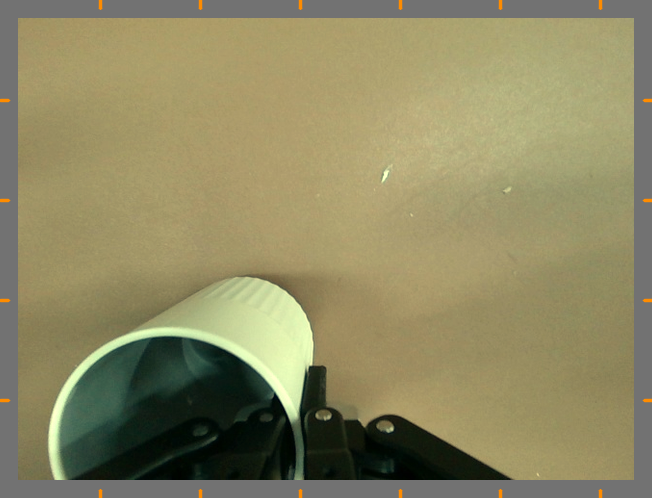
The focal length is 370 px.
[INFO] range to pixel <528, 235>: 20.6 cm
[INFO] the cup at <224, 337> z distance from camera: 12.0 cm
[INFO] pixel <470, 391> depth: 21.2 cm
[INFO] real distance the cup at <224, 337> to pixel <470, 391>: 15.6 cm
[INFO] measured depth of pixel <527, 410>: 21.3 cm
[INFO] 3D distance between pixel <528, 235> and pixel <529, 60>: 9.4 cm
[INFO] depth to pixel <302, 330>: 18.0 cm
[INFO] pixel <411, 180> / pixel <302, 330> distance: 9.9 cm
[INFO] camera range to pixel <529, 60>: 19.9 cm
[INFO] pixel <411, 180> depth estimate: 20.3 cm
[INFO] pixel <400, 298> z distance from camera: 20.8 cm
